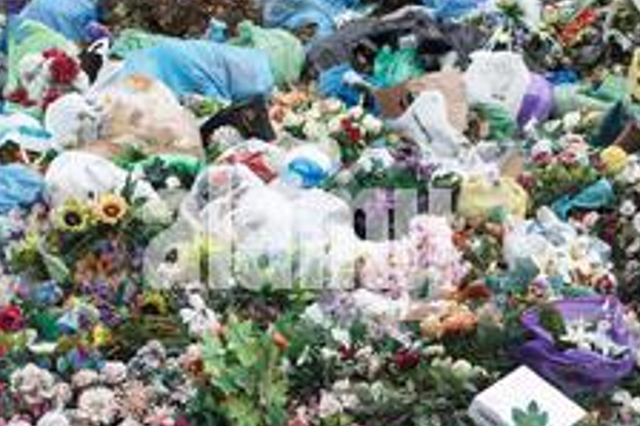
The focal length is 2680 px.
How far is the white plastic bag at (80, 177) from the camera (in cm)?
1162.9
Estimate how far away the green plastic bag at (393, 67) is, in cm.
1365.6
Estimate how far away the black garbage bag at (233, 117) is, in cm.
1261.7
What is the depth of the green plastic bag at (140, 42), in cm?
1383.6
